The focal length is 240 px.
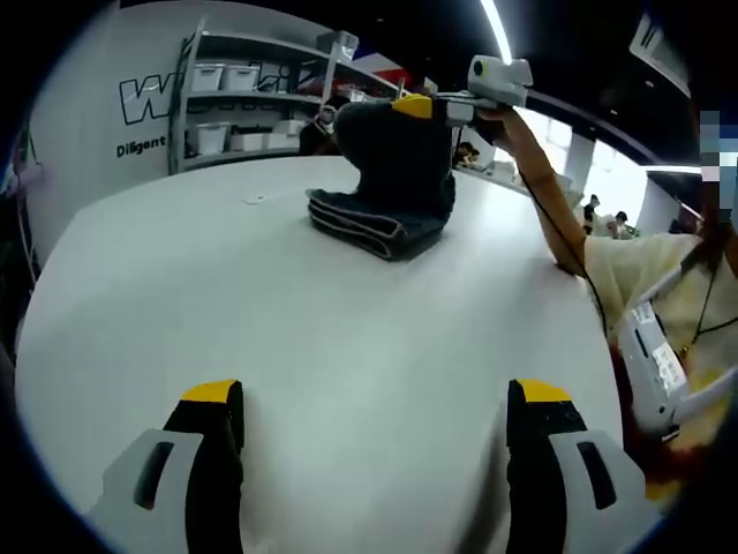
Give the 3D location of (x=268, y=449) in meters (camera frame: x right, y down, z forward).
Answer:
(-0.052, 0.085, 0.090)

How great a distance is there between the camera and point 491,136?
0.289 metres

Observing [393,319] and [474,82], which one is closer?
[393,319]

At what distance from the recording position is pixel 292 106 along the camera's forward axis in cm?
234.7

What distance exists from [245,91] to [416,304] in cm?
221.8

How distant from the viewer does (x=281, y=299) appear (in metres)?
0.190

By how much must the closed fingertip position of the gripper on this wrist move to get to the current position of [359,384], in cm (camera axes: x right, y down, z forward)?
(-0.6, 1.4, 1.1)

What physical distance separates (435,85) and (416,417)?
19.851 ft

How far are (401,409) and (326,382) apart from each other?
1.83 inches

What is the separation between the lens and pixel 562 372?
0.507ft

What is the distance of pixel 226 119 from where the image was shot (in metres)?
1.821

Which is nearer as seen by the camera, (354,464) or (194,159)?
(354,464)

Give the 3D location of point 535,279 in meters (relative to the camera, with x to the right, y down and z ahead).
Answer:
(0.234, 0.004, 0.298)

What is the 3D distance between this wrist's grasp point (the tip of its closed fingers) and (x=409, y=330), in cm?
6.7

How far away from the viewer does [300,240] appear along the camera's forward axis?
283 mm

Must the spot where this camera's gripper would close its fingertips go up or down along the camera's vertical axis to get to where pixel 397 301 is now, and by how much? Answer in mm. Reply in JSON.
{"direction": "up", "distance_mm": 29}

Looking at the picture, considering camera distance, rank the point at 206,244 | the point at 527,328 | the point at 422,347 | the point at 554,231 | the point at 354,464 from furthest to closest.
the point at 554,231 > the point at 206,244 > the point at 527,328 > the point at 422,347 > the point at 354,464

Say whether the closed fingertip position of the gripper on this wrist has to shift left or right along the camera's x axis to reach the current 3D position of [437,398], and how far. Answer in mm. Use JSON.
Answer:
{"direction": "right", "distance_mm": 42}

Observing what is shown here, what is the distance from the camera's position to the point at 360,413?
0.119m

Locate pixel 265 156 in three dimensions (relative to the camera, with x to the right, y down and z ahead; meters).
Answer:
(-1.191, -1.332, 2.290)

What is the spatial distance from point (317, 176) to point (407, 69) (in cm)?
492.9

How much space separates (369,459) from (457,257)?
267mm

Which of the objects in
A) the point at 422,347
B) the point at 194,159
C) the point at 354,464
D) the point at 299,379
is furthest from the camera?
the point at 194,159

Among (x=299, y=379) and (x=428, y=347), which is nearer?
(x=299, y=379)

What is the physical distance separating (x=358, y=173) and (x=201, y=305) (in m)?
0.724

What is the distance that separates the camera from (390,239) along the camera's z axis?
26.0cm

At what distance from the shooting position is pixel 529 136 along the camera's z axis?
0.806 ft
